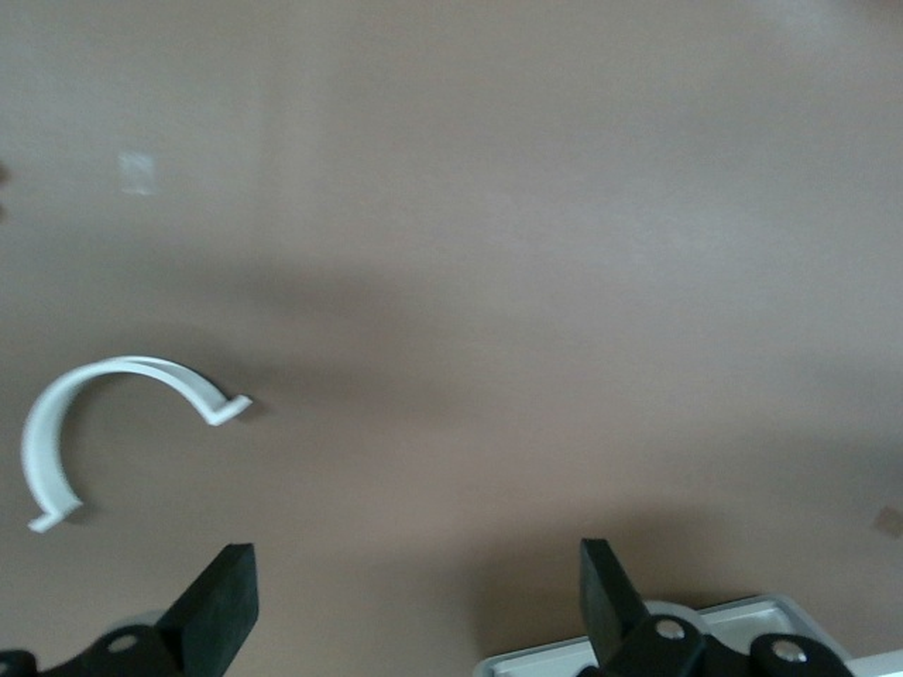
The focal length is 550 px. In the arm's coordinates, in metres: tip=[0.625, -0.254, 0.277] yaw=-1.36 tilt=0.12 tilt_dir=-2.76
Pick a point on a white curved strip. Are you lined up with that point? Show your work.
White curved strip: pixel (45, 429)
Going straight down, the gripper lands at: (435, 351)
Error right in the picture ≈ -0.310 m
Error up in the picture ≈ -0.052 m
Picture right, in the arm's axes = (cos(yaw), sin(yaw)) = (cos(-1.36), sin(-1.36)) = (0.209, -0.978)
Picture up, in the arm's axes = (-sin(yaw), cos(yaw)) = (0.978, 0.209)
Move = error right × picture right + error up × picture up = -0.310 × (0.209, -0.978) + (-0.052) × (0.978, 0.209) = (-0.116, 0.292) m
Goal = tip + move = (0.625, -0.254) + (-0.116, 0.292) = (0.509, 0.038) m
Distance to move = √((-0.116)² + 0.292²) = 0.314 m
Lined up (within 0.02 m)? 0.314 ≥ 0.02, so no
